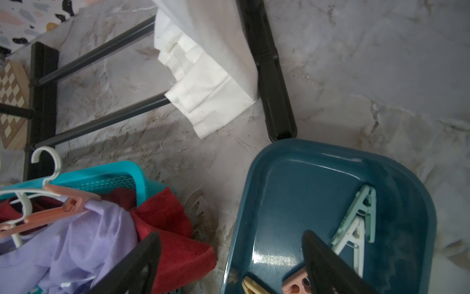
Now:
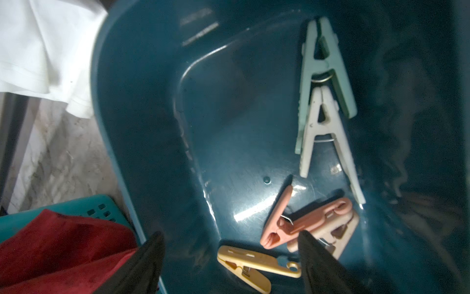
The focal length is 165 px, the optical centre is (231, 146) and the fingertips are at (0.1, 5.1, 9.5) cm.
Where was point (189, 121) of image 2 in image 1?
[270, 183]
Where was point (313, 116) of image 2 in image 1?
[351, 230]
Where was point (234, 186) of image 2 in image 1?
[279, 239]
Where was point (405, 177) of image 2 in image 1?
[389, 287]
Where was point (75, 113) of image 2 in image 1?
[198, 132]
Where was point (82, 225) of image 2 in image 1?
[182, 211]
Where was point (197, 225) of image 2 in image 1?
[242, 252]
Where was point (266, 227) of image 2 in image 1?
[290, 279]
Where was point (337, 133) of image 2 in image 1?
[360, 246]
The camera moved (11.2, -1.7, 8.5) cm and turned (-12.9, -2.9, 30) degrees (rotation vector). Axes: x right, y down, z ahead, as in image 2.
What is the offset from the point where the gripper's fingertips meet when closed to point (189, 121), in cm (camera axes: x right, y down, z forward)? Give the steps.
Match in image 1: (270, 183)
Lens distortion: small
With the camera's turn undone = (270, 183) rotated by (12.9, 2.9, -30) degrees = (282, 121)
Shift in x = 282 - 189 = 93 px
Pixels from centre = 282 - 231 = 51 px
Depth = (focal length * move right - pixels from centre * move ahead) / shift = (165 * 11.2 - 51 * 8.5) / 93 = (1848 - 433.5) / 93 = 1414.5 / 93 = 15.2 cm
Right of the camera = (x - centre x) * depth / focal length = (189 - 231) * 15.2 / 165 = -3.9 cm
Down from the camera = (y - centre y) * depth / focal length = (121 - 146) * 15.2 / 165 = -2.3 cm
Offset = (right, down, depth) - fingertips = (-3.9, -2.3, 15.2) - (0.1, 5.1, 9.5) = (-4.0, -7.4, 5.7) cm
Between the fingers? no
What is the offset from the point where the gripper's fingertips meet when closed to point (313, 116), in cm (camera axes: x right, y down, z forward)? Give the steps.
Match in image 1: (351, 230)
Lens distortion: small
With the camera's turn undone = (351, 230) rotated by (12.9, 2.9, -30) degrees = (375, 121)
Shift in x = 375 - 313 = 62 px
Pixels from centre = 375 - 231 = 144 px
Depth = (focal length * move right - pixels from centre * move ahead) / shift = (165 * 11.2 - 144 * 8.5) / 62 = (1848 - 1224) / 62 = 624 / 62 = 10.1 cm
Right of the camera ~ 5.0 cm
Down from the camera ~ -1.7 cm
Offset = (right, down, depth) - fingertips = (5.0, -1.7, 10.1) - (0.1, 5.1, 9.5) = (4.9, -6.8, 0.6) cm
Between the fingers? no
